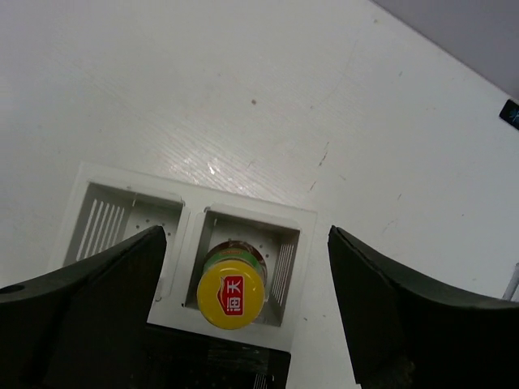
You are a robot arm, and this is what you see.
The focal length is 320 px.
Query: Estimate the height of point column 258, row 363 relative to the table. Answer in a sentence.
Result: Its height is 13.2 centimetres.
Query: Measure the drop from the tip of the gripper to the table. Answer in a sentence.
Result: The tips are 22.3 centimetres up.
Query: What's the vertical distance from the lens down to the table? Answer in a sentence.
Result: It's 37.4 centimetres up.
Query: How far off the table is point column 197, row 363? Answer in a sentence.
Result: It's 13.0 centimetres up.
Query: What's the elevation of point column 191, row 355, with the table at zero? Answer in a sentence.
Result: Its height is 13.0 centimetres.
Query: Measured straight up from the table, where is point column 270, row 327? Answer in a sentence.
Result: It's 13.1 centimetres up.
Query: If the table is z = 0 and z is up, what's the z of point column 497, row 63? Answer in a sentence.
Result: Its height is 2.5 centimetres.
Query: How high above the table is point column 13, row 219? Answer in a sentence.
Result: It's 0.0 centimetres up.
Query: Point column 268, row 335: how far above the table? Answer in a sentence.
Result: Its height is 13.0 centimetres.
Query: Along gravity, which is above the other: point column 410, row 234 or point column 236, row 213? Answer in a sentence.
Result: It's point column 236, row 213.
